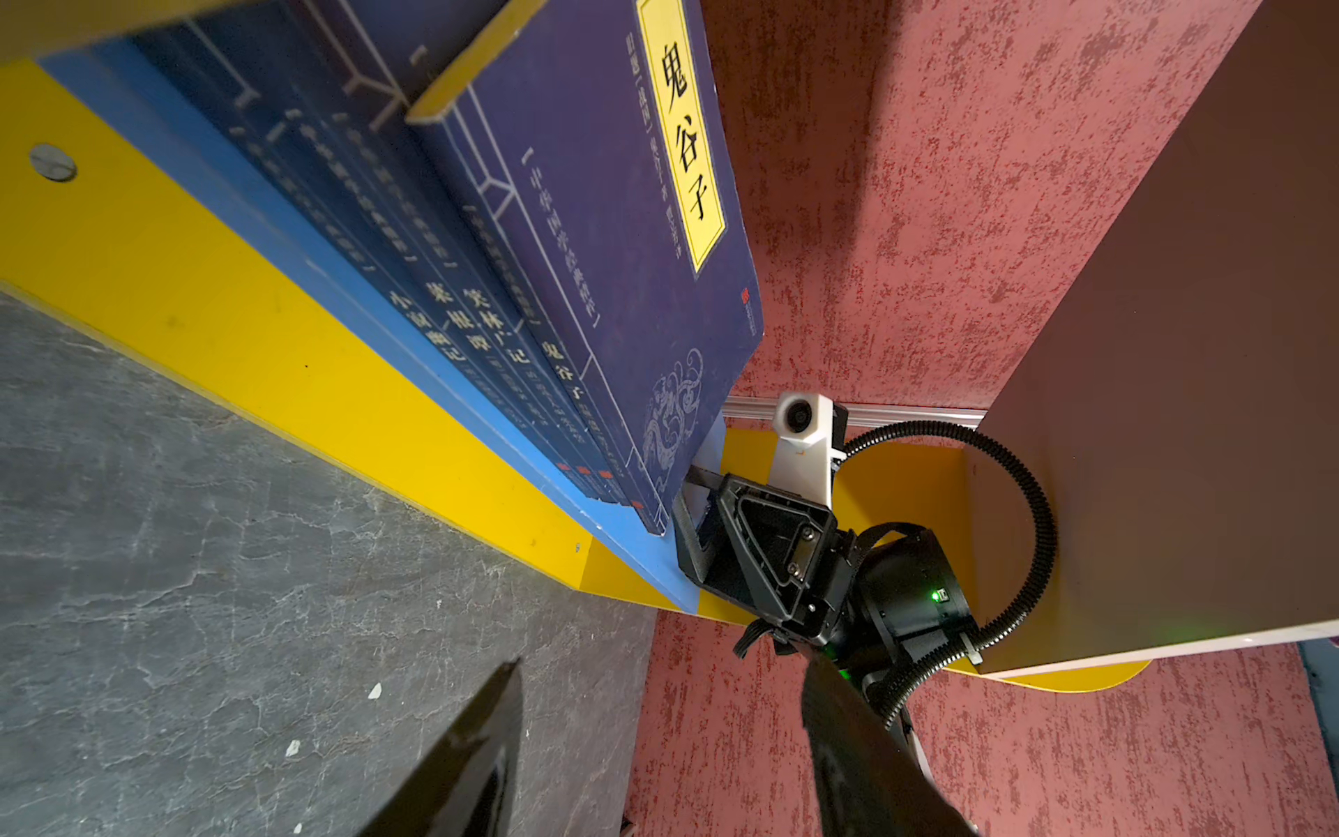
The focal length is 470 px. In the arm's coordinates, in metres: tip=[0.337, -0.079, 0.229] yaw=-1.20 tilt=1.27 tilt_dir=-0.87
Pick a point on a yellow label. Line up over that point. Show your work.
Yellow label: at (671, 74)
Where the gripper would land: (38, 548)
Offset right in the image: about 0.051 m
Offset up in the image: about 0.130 m
Image right, in the arm's axes = (cos(yaw), sin(yaw)) = (cos(-1.20), sin(-1.20)) = (0.362, -0.932)
Image up, in the arm's axes = (-sin(yaw), cos(yaw)) = (0.932, 0.362)
Move = offset right * image right + offset up * image up = 0.051 * (0.362, -0.932) + 0.130 * (0.932, 0.362) = (0.140, 0.000) m
Target = tip + move = (0.337, -0.079) + (0.140, 0.000) = (0.477, -0.079) m
Length of the move = sqrt(0.140^2 + 0.000^2) = 0.140 m
Lined up before moving (within 0.02 m)? 0.140 >= 0.02, so no
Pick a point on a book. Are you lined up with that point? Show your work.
Book: at (574, 134)
Where the gripper would land: (38, 548)
Offset right in the image: about 0.018 m
Offset up in the image: about 0.105 m
Image right, in the arm's axes = (cos(yaw), sin(yaw)) = (cos(-1.20), sin(-1.20)) = (0.362, -0.932)
Image up, in the arm's axes = (-sin(yaw), cos(yaw)) = (0.932, 0.362)
Move = offset right * image right + offset up * image up = 0.018 * (0.362, -0.932) + 0.105 * (0.932, 0.362) = (0.104, 0.021) m
Target = tip + move = (0.337, -0.079) + (0.104, 0.021) = (0.441, -0.058) m
Length of the move = sqrt(0.104^2 + 0.021^2) = 0.106 m
Lined up (within 0.02 m)? 0.106 >= 0.02, so no
